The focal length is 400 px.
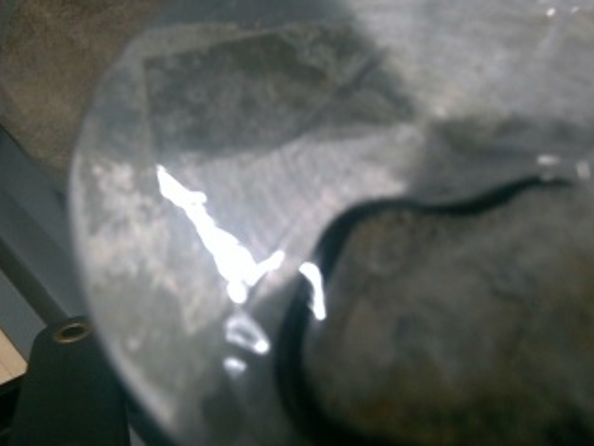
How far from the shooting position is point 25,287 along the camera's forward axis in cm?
11.7

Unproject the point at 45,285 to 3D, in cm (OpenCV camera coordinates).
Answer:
(-7.5, 1.9, 12.0)

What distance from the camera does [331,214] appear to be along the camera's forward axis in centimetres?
13.6

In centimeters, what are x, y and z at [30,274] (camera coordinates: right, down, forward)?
(-8.1, 1.5, 12.1)

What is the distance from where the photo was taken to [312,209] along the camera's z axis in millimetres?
137

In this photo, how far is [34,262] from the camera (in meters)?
0.126

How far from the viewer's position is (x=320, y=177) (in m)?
0.148

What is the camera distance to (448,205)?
0.147 meters

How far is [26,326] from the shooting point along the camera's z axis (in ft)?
0.354

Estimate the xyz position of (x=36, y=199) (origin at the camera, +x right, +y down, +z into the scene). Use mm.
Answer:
(-93, -8, 142)

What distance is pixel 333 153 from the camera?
0.514 feet

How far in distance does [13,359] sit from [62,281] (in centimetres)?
16.1

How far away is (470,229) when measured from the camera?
13.6 centimetres
